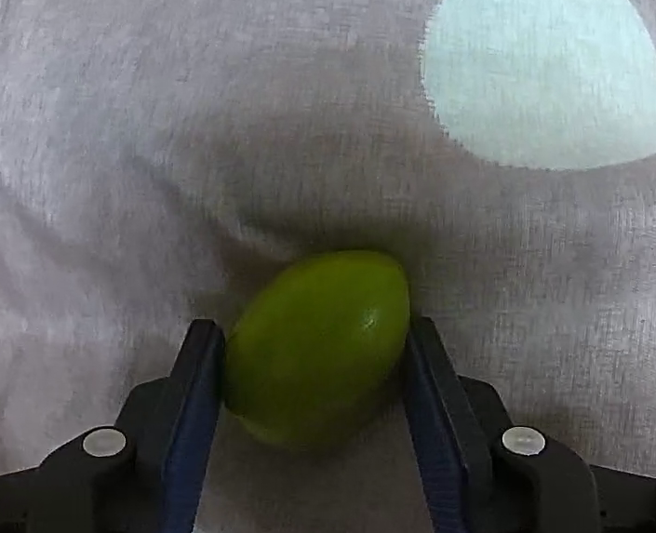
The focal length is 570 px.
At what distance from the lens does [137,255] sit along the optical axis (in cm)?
12.8

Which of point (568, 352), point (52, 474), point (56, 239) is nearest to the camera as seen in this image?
point (52, 474)

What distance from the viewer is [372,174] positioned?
0.117 meters

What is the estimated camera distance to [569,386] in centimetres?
10.7

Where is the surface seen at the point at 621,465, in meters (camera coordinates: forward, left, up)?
(0.100, -0.059, -0.042)

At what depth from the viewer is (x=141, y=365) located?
0.454 feet

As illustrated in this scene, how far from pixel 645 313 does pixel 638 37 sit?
0.255ft

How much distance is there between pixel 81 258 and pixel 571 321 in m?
0.113

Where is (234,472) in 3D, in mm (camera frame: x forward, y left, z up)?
(126, 21, -48)

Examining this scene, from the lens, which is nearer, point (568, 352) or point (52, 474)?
point (52, 474)

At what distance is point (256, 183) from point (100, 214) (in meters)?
0.039

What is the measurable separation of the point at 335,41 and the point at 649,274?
89 millimetres

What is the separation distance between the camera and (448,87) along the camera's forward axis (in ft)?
0.418

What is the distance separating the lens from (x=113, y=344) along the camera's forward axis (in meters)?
0.141

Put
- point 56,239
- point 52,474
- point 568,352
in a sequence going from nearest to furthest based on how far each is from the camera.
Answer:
point 52,474, point 568,352, point 56,239

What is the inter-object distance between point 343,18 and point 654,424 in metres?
0.117

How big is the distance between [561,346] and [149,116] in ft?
0.336

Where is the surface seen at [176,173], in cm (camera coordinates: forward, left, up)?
(12.1, 3.3, 2.0)

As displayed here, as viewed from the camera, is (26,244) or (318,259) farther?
(26,244)

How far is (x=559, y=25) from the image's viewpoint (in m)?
0.129

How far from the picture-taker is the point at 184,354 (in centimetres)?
10.7

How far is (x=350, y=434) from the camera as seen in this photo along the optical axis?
4.68 inches
